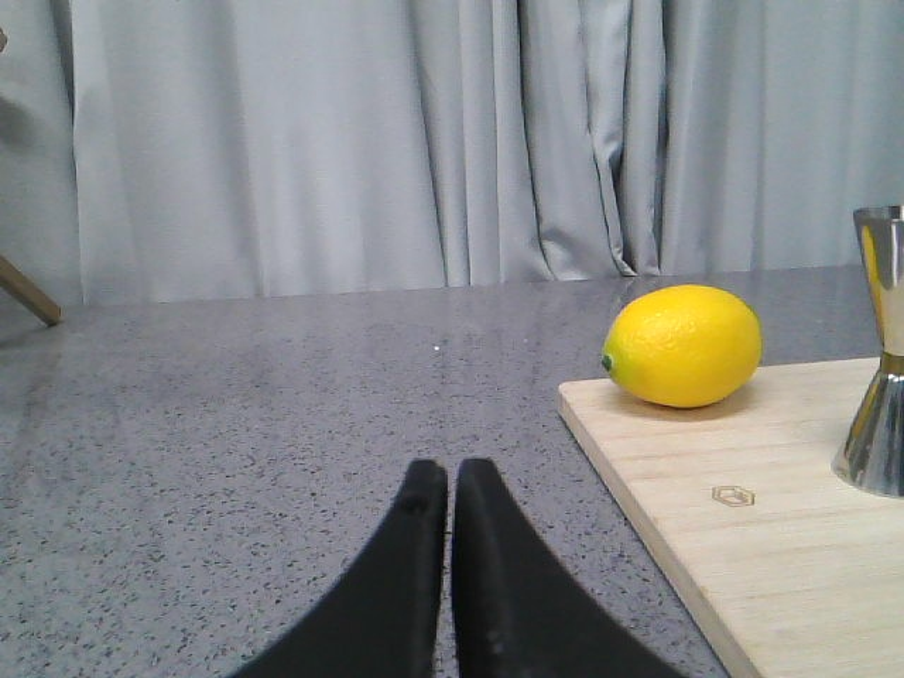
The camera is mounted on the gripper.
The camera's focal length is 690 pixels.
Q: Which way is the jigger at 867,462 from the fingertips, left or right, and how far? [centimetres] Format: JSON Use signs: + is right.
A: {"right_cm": 17.7}
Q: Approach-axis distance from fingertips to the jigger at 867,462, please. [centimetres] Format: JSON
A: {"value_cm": 15.4}
